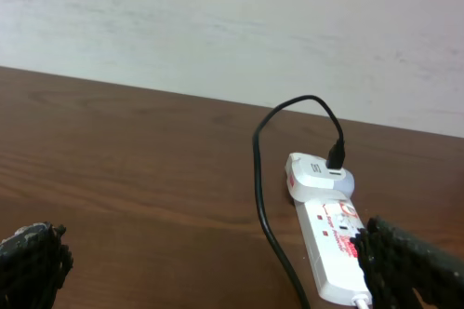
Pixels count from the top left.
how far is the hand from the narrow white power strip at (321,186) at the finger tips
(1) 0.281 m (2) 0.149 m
1
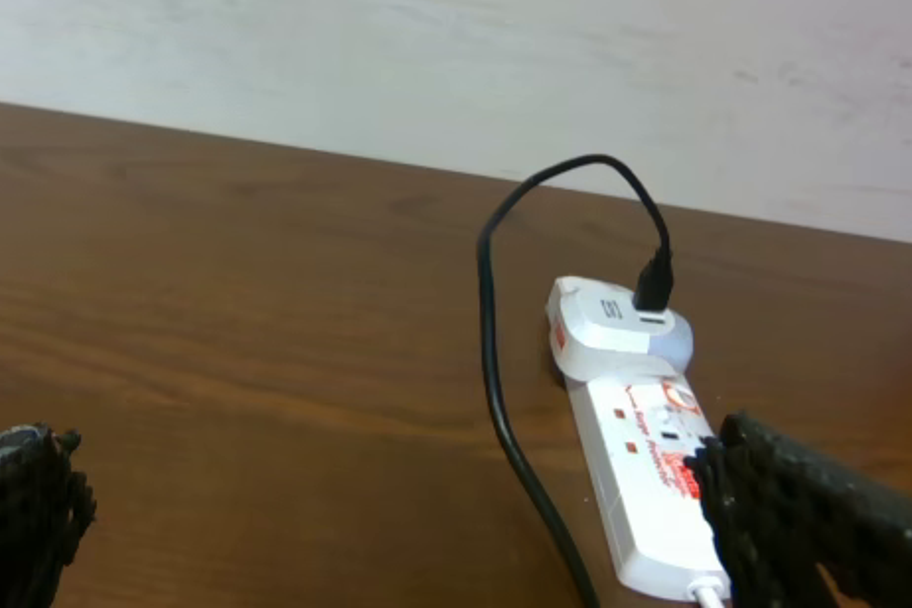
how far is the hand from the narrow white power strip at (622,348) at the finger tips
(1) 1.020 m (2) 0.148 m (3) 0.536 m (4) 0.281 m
4
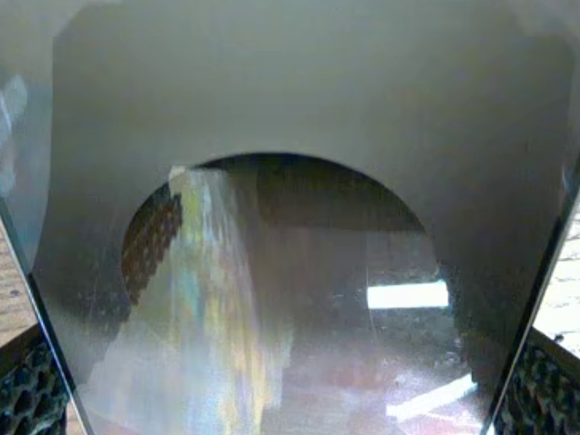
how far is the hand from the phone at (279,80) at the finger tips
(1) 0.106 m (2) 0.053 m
2
